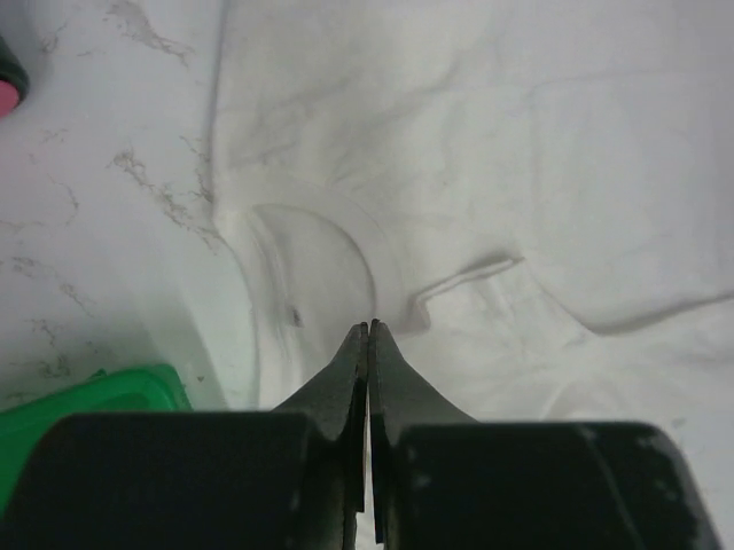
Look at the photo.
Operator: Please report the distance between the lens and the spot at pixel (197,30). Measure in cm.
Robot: The camera is 26.4 centimeters from the spot at pixel (197,30).
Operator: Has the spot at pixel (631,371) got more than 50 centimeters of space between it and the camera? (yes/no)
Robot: No.
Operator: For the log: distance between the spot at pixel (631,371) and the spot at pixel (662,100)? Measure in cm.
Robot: That's roughly 19.8 centimeters.
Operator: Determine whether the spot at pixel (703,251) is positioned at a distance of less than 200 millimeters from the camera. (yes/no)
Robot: No.
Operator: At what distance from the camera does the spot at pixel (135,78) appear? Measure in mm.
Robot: 262 millimeters.
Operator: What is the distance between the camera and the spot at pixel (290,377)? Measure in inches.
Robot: Close to 11.6 inches.
